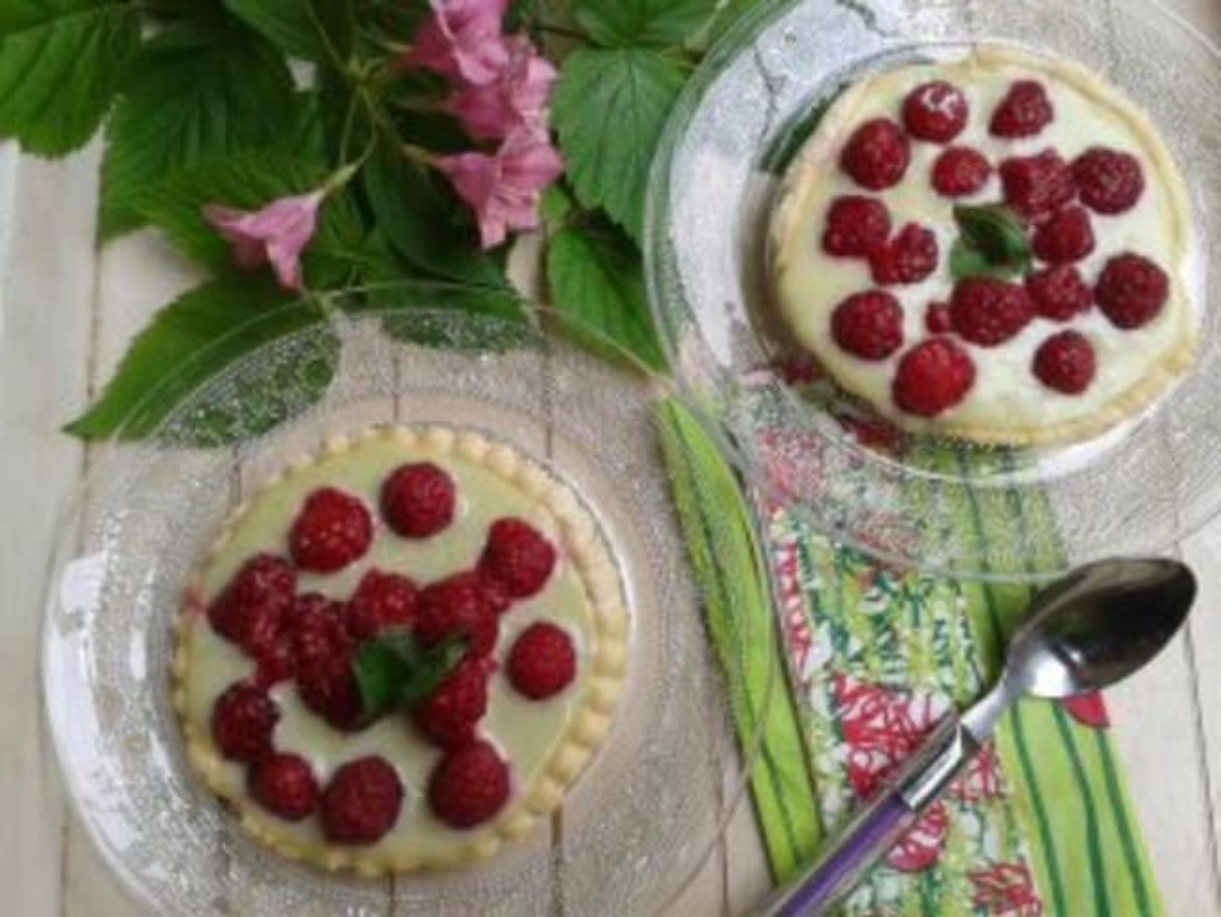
- the pink flower at (504, 183) z-depth (cm): 65.6
- the raspberry tart at (399, 652) observed depth (cm): 64.0
- the green leaf at (205, 356)–the pink flower at (504, 183) distance (cm): 8.5
- the tart crust at (573, 728) range from camera (cm): 66.2
- the raspberry tart at (399, 652) distance from the tart crust at (573, 728) (cm): 5.0
- pixel (782, 256) range from camera (cm): 70.3
- the green leaf at (205, 356) z distance from camera (cm): 67.2
